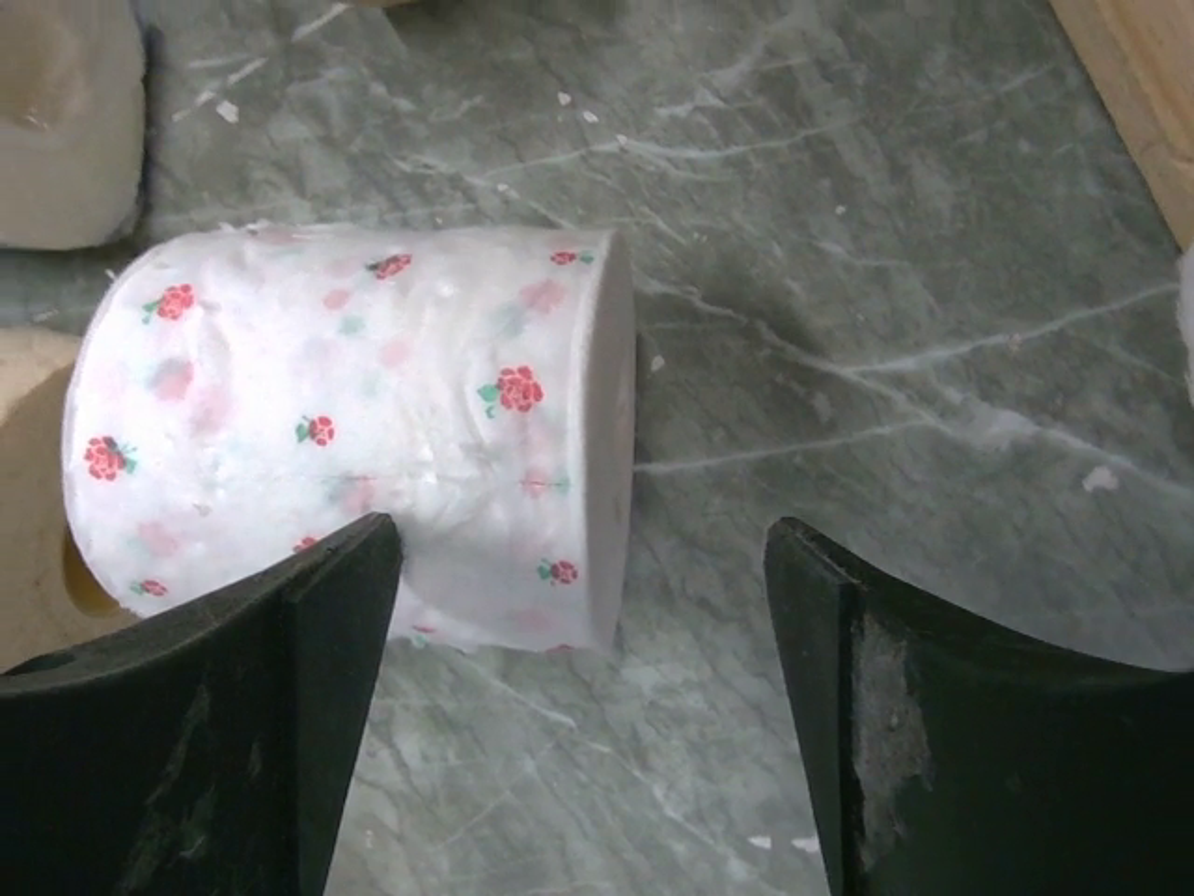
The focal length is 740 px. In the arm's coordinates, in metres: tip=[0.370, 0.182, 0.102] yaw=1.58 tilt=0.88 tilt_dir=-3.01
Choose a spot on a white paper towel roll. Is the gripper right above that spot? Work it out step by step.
White paper towel roll: at (280, 383)
Going straight down, the gripper lands at: (595, 525)
Error right in the picture ≈ -0.064 m
Error up in the picture ≈ 0.029 m
Picture right, in the arm's axes = (cos(yaw), sin(yaw)) = (cos(1.58), sin(1.58)) = (-0.009, 1.000)
Picture up, in the arm's axes = (-sin(yaw), cos(yaw)) = (-1.000, -0.009)
Move = error right × picture right + error up × picture up = -0.064 × (-0.009, 1.000) + 0.029 × (-1.000, -0.009) = (-0.028, -0.064) m
New position = tip + move = (0.370, 0.182) + (-0.028, -0.064) = (0.342, 0.118) m
Distance to move = √((-0.028)² + (-0.064)²) = 0.070 m
Lined up (within 0.02 m)? 0.070 ≥ 0.02, so no
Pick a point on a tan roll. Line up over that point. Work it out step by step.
Tan roll: at (56, 607)
Going straight down, the gripper lands at: (595, 525)
Error right in the picture ≈ -0.148 m
Error up in the picture ≈ -0.028 m
Picture right, in the arm's axes = (cos(yaw), sin(yaw)) = (cos(1.58), sin(1.58)) = (-0.009, 1.000)
Picture up, in the arm's axes = (-sin(yaw), cos(yaw)) = (-1.000, -0.009)
Move = error right × picture right + error up × picture up = -0.148 × (-0.009, 1.000) + (-0.028) × (-1.000, -0.009) = (0.029, -0.148) m
New position = tip + move = (0.370, 0.182) + (0.029, -0.148) = (0.399, 0.034) m
Distance to move = √(0.029² + (-0.148)²) = 0.151 m
Already lined up (within 0.02 m)? 0.151 ≥ 0.02, so no
